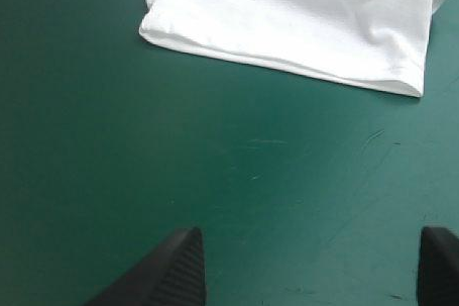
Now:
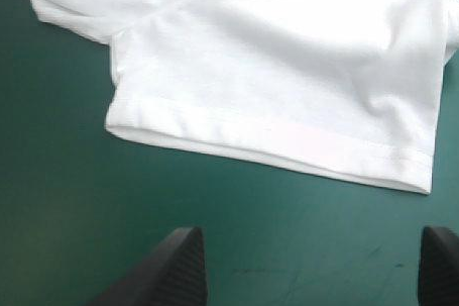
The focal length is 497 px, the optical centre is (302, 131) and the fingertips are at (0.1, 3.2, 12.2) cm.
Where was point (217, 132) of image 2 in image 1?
[238, 46]
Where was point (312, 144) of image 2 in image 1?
[321, 59]
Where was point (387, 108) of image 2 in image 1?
[385, 36]
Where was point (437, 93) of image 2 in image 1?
[427, 25]
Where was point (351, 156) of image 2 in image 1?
[355, 67]
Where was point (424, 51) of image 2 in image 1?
out of view
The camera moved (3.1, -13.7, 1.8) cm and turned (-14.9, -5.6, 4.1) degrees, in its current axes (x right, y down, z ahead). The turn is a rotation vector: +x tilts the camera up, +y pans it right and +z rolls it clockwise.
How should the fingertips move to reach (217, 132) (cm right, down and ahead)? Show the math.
In image 1: (238, 46)
Lens distortion: small
Corrected for the turn = (238, 46) rotated by (14.9, 5.6, -4.1) degrees = (273, -92)
Disparity in y = -92 - 132 = -224 px
Pixels from centre = -92 - 131 = -223 px
Depth = (focal length · move down - pixels from centre · move ahead) / disparity = (497 · (-13.7) - (-223) · 1.8) / (-224) = (-6808.9 - (-401.4)) / (-224) = -6407.5 / (-224) = 28.6 cm
Right of the camera = (x - centre x) · depth / focal length = (217 - 302) · 28.6 / 497 = -4.9 cm
Down from the camera = (y - centre y) · depth / focal length = (132 - 131) · 28.6 / 497 = 0.1 cm
From the fingertips = (right, down, depth) - fingertips = (-4.9, 0.1, 28.6) - (0.1, 3.2, 12.2) = (-5.0, -3.1, 16.4) cm
Would the fingertips close on that exact spot? no
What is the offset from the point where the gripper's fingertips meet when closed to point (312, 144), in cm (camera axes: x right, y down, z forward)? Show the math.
In image 1: (321, 59)
Lens distortion: small
Corrected for the turn = (321, 59) rotated by (14.9, 5.6, -4.1) degrees = (363, -86)
Disparity in y = -86 - 144 = -230 px
Pixels from centre = -86 - 131 = -217 px
Depth = (focal length · move down - pixels from centre · move ahead) / disparity = (497 · (-13.7) - (-217) · 1.8) / (-230) = (-6808.9 - (-390.6)) / (-230) = -6418.3 / (-230) = 27.9 cm
Right of the camera = (x - centre x) · depth / focal length = (312 - 302) · 27.9 / 497 = 0.6 cm
Down from the camera = (y - centre y) · depth / focal length = (144 - 131) · 27.9 / 497 = 0.7 cm
From the fingertips = (right, down, depth) - fingertips = (0.6, 0.7, 27.9) - (0.1, 3.2, 12.2) = (0.5, -2.5, 15.7) cm
Would the fingertips close on that exact spot? no
